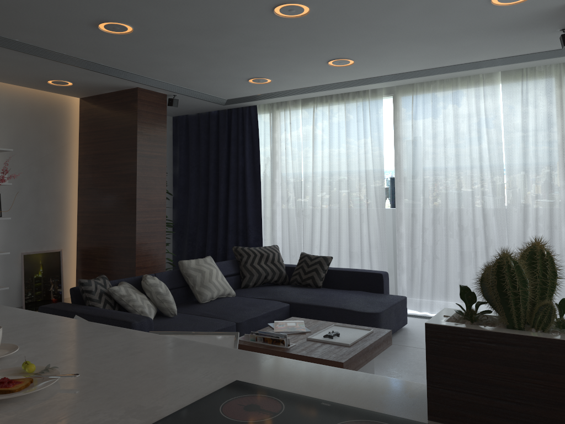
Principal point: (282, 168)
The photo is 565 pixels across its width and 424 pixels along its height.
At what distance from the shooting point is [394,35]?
12.7 ft

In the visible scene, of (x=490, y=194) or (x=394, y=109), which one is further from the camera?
(x=394, y=109)

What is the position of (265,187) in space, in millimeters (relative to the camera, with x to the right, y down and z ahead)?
(-234, 263, 6565)

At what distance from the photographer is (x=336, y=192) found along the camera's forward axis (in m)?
6.05

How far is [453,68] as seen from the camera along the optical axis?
4.87 meters

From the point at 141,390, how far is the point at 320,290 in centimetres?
391

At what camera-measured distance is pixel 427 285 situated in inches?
211

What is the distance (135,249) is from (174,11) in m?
2.97

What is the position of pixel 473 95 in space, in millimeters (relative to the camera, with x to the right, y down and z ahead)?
(2038, -777, 5210)

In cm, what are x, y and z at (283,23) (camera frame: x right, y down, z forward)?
(1, -107, 361)

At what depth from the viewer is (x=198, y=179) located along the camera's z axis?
7132 millimetres

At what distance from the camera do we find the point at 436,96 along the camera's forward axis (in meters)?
5.36

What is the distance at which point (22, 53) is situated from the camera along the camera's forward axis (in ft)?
14.0

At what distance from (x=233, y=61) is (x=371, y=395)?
3.78m

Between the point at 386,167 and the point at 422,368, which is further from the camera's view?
the point at 386,167

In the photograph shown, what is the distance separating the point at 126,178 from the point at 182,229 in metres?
1.90

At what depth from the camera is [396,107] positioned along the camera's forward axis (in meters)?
5.62

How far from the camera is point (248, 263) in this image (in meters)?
5.34

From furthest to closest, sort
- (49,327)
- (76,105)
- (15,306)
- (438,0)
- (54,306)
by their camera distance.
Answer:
(76,105), (15,306), (54,306), (438,0), (49,327)

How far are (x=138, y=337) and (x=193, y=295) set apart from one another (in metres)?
3.07

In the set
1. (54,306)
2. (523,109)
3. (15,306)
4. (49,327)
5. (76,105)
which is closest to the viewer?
(49,327)

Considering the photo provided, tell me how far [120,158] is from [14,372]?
448 cm
